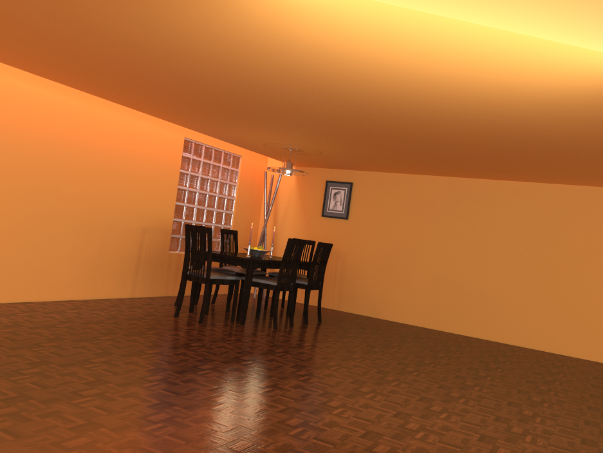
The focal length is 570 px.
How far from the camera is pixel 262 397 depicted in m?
2.87

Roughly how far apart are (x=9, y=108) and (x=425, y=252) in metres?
4.36

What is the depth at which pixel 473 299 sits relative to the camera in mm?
6172

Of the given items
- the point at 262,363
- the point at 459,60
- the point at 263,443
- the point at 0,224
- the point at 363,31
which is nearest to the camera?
the point at 263,443

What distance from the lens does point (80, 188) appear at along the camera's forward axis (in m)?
5.01

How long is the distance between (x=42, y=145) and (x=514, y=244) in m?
4.64

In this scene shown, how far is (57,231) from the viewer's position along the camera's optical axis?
191 inches

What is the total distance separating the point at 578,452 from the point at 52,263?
4.12m

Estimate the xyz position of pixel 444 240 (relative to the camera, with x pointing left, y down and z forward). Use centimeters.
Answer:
(-160, 15, 637)

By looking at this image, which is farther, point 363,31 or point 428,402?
point 428,402

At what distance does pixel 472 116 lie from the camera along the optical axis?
3557mm

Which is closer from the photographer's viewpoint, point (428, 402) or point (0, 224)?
point (428, 402)

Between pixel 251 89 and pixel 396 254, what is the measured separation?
11.6 feet

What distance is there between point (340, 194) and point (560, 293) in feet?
8.85

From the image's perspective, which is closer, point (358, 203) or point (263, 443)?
point (263, 443)

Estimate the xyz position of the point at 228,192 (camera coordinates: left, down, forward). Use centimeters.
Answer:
(89, -41, 691)

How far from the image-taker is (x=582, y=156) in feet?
14.1

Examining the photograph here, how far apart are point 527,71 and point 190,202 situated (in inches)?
173

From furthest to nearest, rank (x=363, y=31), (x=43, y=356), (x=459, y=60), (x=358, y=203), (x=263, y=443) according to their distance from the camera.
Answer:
(x=358, y=203), (x=43, y=356), (x=459, y=60), (x=363, y=31), (x=263, y=443)

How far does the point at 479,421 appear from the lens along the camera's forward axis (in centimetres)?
295

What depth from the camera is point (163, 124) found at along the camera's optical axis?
5.81 metres

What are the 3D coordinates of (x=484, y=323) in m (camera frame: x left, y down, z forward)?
(-1.96, 1.04, 6.10)

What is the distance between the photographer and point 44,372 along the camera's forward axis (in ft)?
9.24
